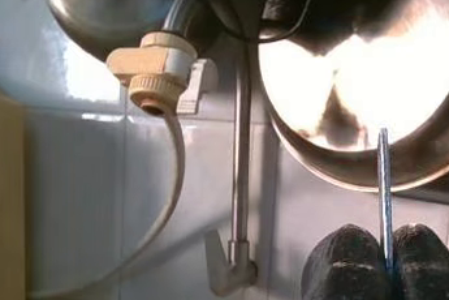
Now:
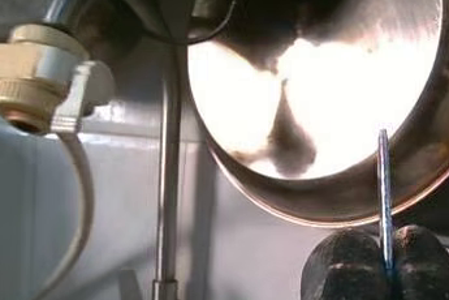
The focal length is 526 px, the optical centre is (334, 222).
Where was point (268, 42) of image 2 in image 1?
[329, 38]
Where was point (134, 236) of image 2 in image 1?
[211, 205]
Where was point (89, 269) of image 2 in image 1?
[172, 233]
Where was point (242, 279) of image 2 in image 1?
[303, 240]
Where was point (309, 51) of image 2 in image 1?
[362, 45]
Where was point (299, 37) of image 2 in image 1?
[355, 33]
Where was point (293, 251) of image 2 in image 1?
[345, 213]
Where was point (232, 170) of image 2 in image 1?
[294, 144]
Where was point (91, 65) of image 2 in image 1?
[204, 62]
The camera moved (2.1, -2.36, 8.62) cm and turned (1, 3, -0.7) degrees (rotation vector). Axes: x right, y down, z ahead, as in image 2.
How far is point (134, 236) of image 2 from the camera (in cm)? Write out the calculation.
Same point in image 1: (211, 205)
Lens distortion: small
Without the rotation = (211, 205) rotated by (-1, -3, 0.7) degrees = (182, 212)
Disparity in x = 182 − 134 = 48 px
Pixels from centre = 182 − 334 = -152 px
Depth = (focal length × move right − pixels from centre × move ahead) ÷ disparity = (526 × 2.1 − (-152) × 8.62) ÷ 48 = (1104.6 − (-1310.24)) ÷ 48 = 2414.84 ÷ 48 = 50.3 cm
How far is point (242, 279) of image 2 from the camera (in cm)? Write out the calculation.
Same point in image 1: (303, 240)
Lens distortion: small
Without the rotation = (303, 240) rotated by (-1, -3, 0.7) degrees = (275, 249)
Disparity in x = 275 − 242 = 33 px
Pixels from centre = 275 − 334 = -59 px
Depth = (focal length × move right − pixels from centre × move ahead) ÷ disparity = (526 × 2.1 − (-59) × 8.62) ÷ 33 = (1104.6 − (-508.58)) ÷ 33 = 1613.18 ÷ 33 = 48.9 cm
